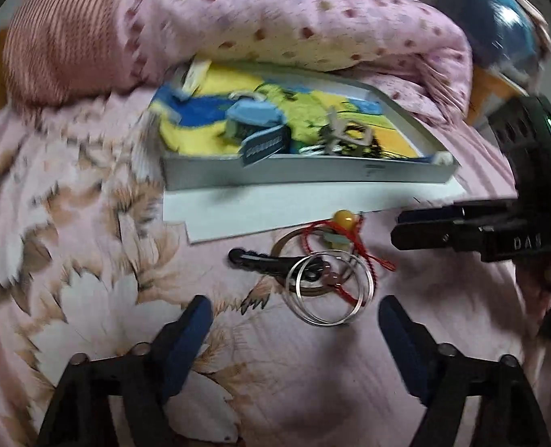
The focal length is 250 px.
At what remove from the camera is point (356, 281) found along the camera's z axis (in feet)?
0.513

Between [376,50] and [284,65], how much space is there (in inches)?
6.04

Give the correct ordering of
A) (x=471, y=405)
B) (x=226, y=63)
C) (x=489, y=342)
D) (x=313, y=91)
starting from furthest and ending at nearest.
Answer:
(x=313, y=91) > (x=226, y=63) > (x=489, y=342) > (x=471, y=405)

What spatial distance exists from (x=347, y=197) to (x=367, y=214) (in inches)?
0.91

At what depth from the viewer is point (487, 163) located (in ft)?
1.164

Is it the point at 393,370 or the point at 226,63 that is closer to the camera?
the point at 393,370

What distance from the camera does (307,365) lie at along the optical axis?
0.113 m

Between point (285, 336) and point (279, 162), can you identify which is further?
point (279, 162)

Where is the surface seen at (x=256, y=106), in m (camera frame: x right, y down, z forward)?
(-0.019, -0.108, 0.211)

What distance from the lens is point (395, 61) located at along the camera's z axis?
39.7 centimetres

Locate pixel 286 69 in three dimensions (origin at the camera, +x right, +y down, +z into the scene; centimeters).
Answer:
(1.3, -25.3, 35.1)

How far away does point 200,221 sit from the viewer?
16.8cm

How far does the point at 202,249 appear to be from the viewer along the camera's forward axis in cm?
15.3

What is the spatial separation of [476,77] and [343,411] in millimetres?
755

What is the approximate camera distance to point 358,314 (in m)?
0.139

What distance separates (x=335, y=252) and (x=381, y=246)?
45 mm

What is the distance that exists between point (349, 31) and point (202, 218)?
0.329 meters

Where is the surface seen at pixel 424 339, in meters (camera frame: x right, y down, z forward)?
(0.054, 0.042, 0.071)

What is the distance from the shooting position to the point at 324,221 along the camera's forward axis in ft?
0.568

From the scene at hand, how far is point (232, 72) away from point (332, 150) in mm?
225

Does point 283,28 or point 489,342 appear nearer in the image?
point 489,342

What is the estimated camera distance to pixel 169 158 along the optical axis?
16.0 centimetres

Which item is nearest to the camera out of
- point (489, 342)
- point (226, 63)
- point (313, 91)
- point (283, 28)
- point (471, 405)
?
point (471, 405)
